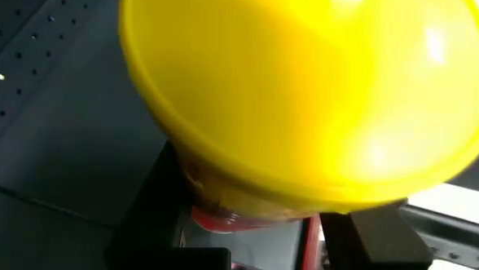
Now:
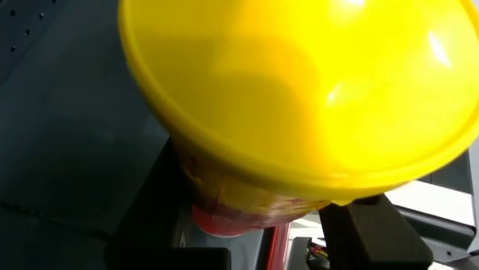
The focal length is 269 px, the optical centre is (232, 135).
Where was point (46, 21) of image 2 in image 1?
[79, 25]
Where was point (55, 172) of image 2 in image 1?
[93, 175]
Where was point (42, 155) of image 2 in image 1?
[80, 158]
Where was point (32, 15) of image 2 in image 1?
[67, 19]
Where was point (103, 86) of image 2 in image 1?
[137, 89]
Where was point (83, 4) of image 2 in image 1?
[113, 8]
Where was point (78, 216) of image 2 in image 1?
[117, 220]
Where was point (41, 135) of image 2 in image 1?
[77, 138]
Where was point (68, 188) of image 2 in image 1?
[107, 191]
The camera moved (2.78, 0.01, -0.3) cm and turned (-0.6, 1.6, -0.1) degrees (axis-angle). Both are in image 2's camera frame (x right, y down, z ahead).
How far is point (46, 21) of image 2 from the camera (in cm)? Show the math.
Same point in image 1: (79, 25)
Lens distortion: small
Without the rotation = (79, 25) rotated by (0.6, -1.6, 0.1) degrees = (68, 20)
Disparity in x = 68 - 46 = 22 px
Pixels from centre = 68 - 232 = -164 px
Depth = (focal length * move right - pixels from centre * move ahead) / disparity = (269 * 2.78 - (-164) * (-0.3)) / 22 = (747.82 - 49.2) / 22 = 698.62 / 22 = 31.8 cm
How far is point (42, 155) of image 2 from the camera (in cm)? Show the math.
Same point in image 1: (80, 158)
Lens distortion: small
Without the rotation = (80, 158) rotated by (0.6, -1.6, 0.1) degrees = (70, 155)
Disparity in x = 70 - 42 = 28 px
Pixels from centre = 70 - 232 = -162 px
Depth = (focal length * move right - pixels from centre * move ahead) / disparity = (269 * 2.78 - (-162) * (-0.3)) / 28 = (747.82 - 48.6) / 28 = 699.22 / 28 = 25.0 cm
